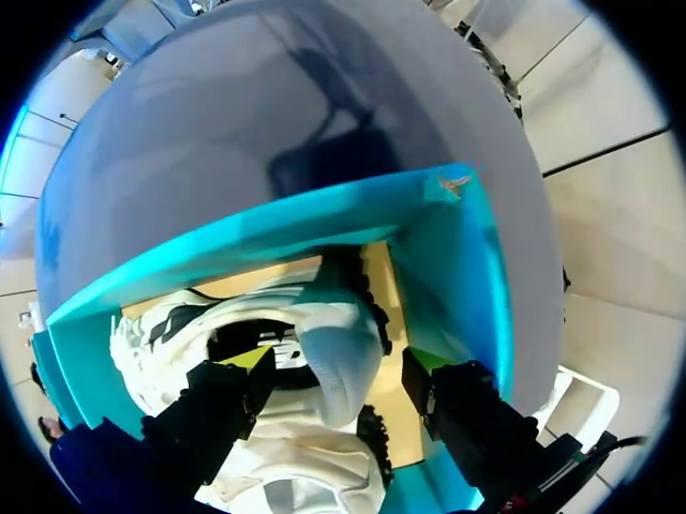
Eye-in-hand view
The point at (x=278, y=94) or the point at (x=302, y=429), farther from camera?
(A) the point at (x=302, y=429)
(B) the point at (x=278, y=94)
(B) the point at (x=278, y=94)
Depth reading at the point at (x=521, y=299)?
(A) 19.5 cm
(B) 34.7 cm
(A) 19.5 cm
What distance is there between the point at (x=278, y=94) and the point at (x=358, y=96)?
(A) 13.9 cm
(B) 8.9 cm
(C) 21.8 cm
(B) 8.9 cm
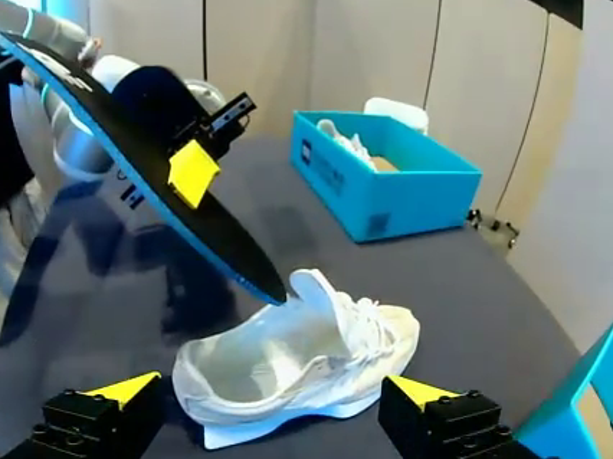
The point at (x=154, y=36) or the point at (x=89, y=203), farther from camera?
(A) the point at (x=89, y=203)
(B) the point at (x=154, y=36)
(B) the point at (x=154, y=36)
Depth reading at the point at (x=507, y=135)?
(A) 86.0 cm
(B) 40.1 cm
(C) 184.3 cm
(C) 184.3 cm
What distance is there between the point at (x=114, y=199) and the point at (x=327, y=379)?
(A) 62.0 cm
(B) 36.5 cm
(A) 62.0 cm
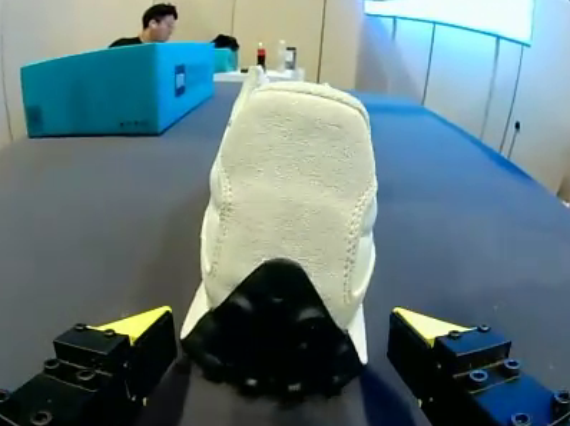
The point at (x=258, y=36) or the point at (x=355, y=133), farther from camera?
(A) the point at (x=258, y=36)
(B) the point at (x=355, y=133)
(A) the point at (x=258, y=36)
Depth reading at the point at (x=365, y=19)?
(A) 348.0 cm
(B) 177.0 cm
(C) 684.1 cm
(B) 177.0 cm
What distance is there between the point at (x=345, y=412) and the point at (x=239, y=77)?
(A) 181.5 cm
(B) 83.4 cm
(C) 394.9 cm
(A) 181.5 cm
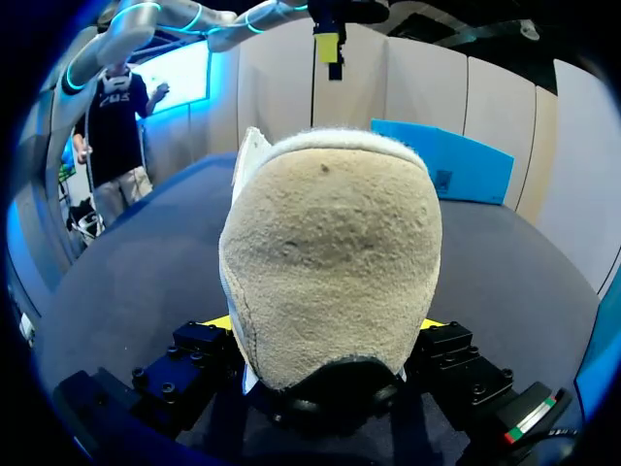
The point at (x=460, y=147) or the point at (x=446, y=87), farther from camera?
(A) the point at (x=460, y=147)
(B) the point at (x=446, y=87)
(B) the point at (x=446, y=87)
Depth reading at the point at (x=387, y=317)?
(A) 5.1 cm
(B) 2.5 cm
(A) 5.1 cm
What distance is there between the point at (x=245, y=260) and the point at (x=387, y=317)?
(A) 4.1 cm
(B) 1.9 cm
(A) 4.1 cm
